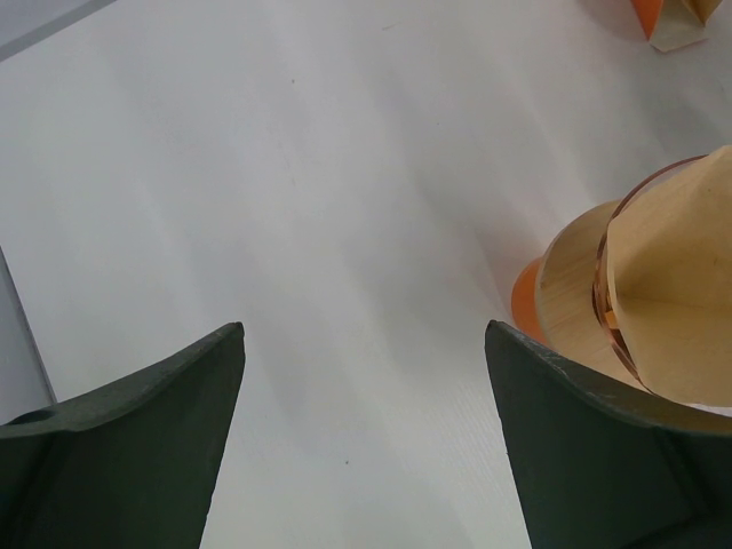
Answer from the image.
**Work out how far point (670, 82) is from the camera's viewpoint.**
About 409 millimetres

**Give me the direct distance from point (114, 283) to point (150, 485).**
About 403 millimetres

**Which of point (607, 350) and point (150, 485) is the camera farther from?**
Point (607, 350)

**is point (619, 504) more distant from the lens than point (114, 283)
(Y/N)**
N

